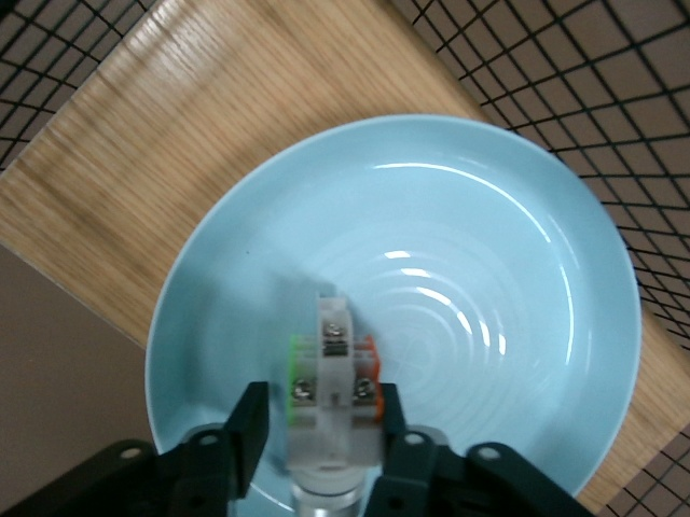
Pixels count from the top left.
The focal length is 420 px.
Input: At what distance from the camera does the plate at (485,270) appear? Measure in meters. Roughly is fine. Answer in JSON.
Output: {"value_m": 0.16}
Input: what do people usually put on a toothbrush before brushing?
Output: toothpaste
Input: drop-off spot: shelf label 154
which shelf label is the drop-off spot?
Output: shelf label 154
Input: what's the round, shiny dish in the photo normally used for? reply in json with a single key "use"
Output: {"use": "serving or holding food"}
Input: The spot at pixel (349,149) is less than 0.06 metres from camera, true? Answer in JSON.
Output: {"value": false}
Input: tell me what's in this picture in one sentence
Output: a light blue plate sits on a wood-grain board, with a black gripper and a white piece with green and orange sides in front of it, and black wire mesh in the background.
